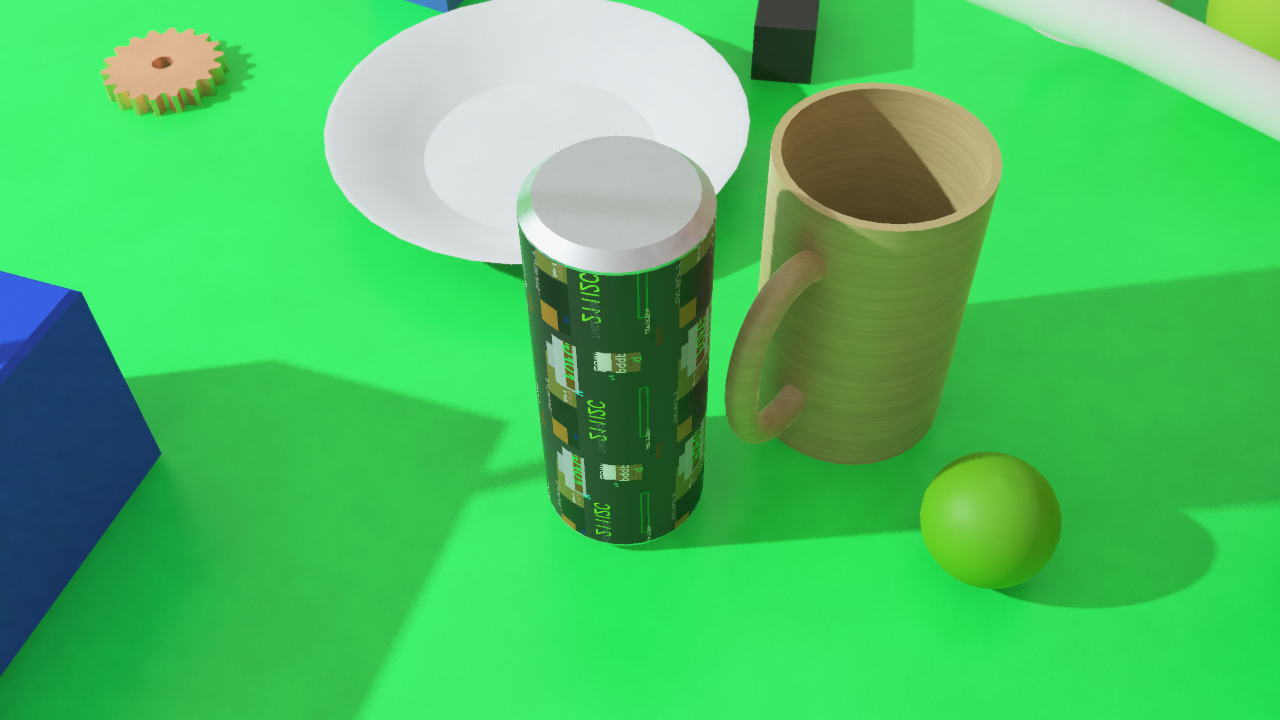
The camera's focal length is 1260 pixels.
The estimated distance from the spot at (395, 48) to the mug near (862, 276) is 28.4 centimetres.
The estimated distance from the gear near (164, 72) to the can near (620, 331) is 34.2 centimetres.
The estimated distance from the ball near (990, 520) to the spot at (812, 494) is 7.0 centimetres.
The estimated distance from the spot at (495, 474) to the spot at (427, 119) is 19.3 centimetres.
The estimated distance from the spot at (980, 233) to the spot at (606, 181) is 11.7 centimetres.
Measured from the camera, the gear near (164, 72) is 57.2 centimetres away.
